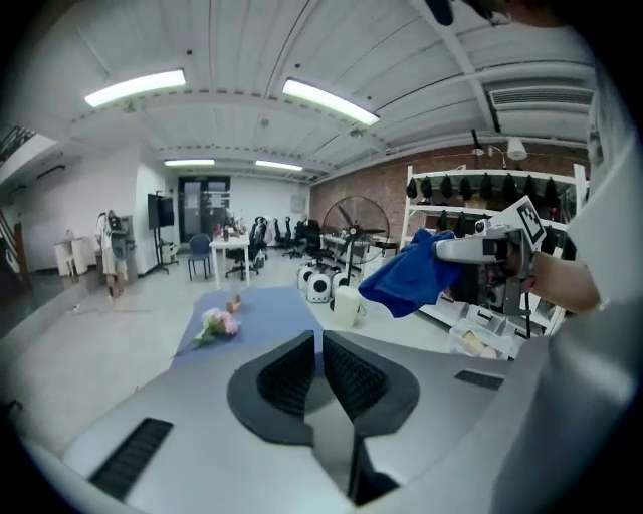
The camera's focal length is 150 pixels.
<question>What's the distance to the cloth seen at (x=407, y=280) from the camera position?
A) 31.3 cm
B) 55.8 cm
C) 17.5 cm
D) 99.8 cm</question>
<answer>C</answer>
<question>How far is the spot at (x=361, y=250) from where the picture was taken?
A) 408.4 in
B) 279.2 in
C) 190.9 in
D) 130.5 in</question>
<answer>D</answer>
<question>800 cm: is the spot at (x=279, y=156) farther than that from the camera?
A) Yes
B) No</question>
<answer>B</answer>
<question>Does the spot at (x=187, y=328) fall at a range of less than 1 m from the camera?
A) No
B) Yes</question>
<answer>B</answer>
